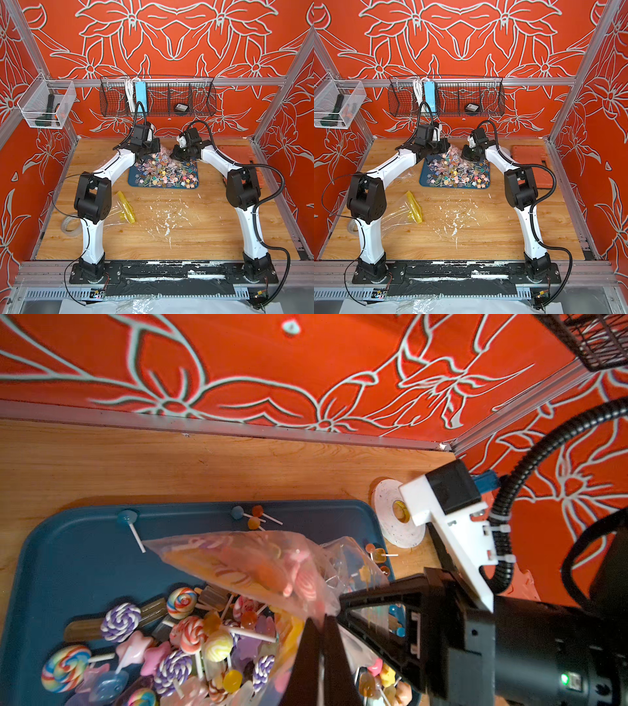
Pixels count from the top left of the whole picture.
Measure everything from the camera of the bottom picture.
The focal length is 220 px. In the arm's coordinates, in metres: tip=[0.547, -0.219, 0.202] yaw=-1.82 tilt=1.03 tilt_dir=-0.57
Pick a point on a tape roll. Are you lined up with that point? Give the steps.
Tape roll: at (397, 517)
Going straight down, the gripper lands at: (253, 627)
Offset right in the image ≈ 0.245 m
Offset up in the image ≈ 0.164 m
Image right, in the arm's axes = (cos(yaw), sin(yaw)) = (cos(-1.82), sin(-1.82)) = (-0.247, -0.969)
Image up, in the arm's axes = (-sin(yaw), cos(yaw)) = (0.969, -0.247)
Move = offset right × image right + offset up × image up = 0.245 × (-0.247, -0.969) + 0.164 × (0.969, -0.247) = (0.098, -0.278) m
Target = tip + move = (0.547, -0.219) + (0.098, -0.278) = (0.645, -0.497) m
Length of the move = √(0.098² + (-0.278)²) = 0.295 m
Lined up (within 0.02 m)? 0.295 ≥ 0.02, so no
